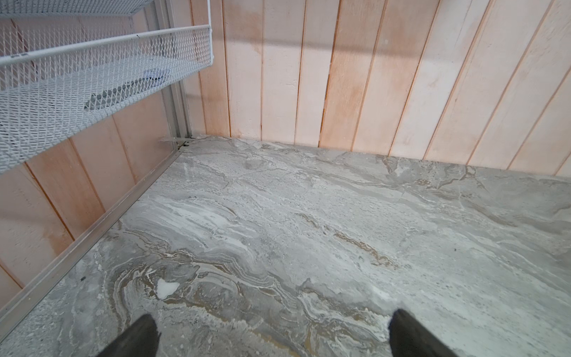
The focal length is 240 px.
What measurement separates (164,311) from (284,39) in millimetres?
405

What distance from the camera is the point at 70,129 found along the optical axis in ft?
0.54

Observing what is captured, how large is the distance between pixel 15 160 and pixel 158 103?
1.103 feet

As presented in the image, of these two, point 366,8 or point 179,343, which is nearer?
point 179,343

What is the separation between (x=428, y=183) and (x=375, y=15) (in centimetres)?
25.6

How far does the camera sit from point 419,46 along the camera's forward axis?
0.40 meters

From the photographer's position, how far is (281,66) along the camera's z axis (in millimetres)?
432

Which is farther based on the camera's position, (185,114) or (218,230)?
(185,114)

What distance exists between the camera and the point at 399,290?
0.756 feet

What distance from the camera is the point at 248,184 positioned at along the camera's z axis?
0.35 meters

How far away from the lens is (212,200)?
314 millimetres

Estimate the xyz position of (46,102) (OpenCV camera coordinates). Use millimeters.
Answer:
(-169, -50, 160)

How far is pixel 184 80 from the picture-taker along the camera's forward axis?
1.519ft

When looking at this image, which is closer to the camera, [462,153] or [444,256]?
[444,256]

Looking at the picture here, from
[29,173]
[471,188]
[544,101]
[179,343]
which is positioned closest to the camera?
[179,343]

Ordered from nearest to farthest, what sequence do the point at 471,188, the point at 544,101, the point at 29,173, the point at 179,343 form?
the point at 179,343 → the point at 29,173 → the point at 471,188 → the point at 544,101

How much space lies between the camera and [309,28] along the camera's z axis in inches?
15.78

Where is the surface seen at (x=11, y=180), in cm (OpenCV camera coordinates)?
(-27.8, 0.1, 22.4)

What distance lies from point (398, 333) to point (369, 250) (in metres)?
0.19

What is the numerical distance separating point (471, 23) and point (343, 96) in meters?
0.20

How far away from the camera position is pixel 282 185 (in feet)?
1.15

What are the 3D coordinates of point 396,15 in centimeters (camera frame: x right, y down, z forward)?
(16.6, -23.0, 38.1)

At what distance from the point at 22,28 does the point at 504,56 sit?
59.5cm
